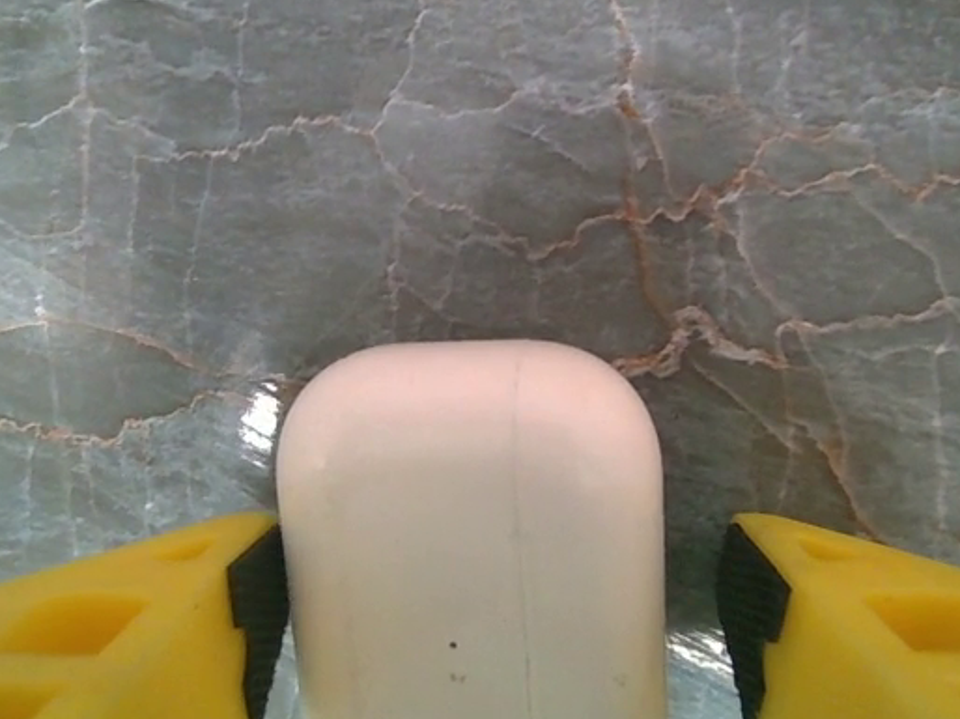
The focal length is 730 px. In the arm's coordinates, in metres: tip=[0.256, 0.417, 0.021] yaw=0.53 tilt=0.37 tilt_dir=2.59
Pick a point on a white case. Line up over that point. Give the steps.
White case: at (469, 486)
Going straight down, the gripper lands at: (503, 544)
Error right in the image ~ -0.001 m
Error up in the image ~ 0.014 m
Image right, in the arm's axes = (cos(yaw), sin(yaw)) = (cos(0.53), sin(0.53)) = (0.863, 0.506)
Image up, in the arm's axes = (-sin(yaw), cos(yaw)) = (-0.506, 0.863)
Move = error right * image right + error up * image up = -0.001 * (0.863, 0.506) + 0.014 * (-0.506, 0.863) = (-0.008, 0.012) m
Goal = tip + move = (0.256, 0.417) + (-0.008, 0.012) = (0.248, 0.429) m
Length of the move = sqrt((-0.008)**2 + 0.012**2) = 0.014 m
Lined up before moving (within 0.02 m)? 0.014 < 0.02, so yes
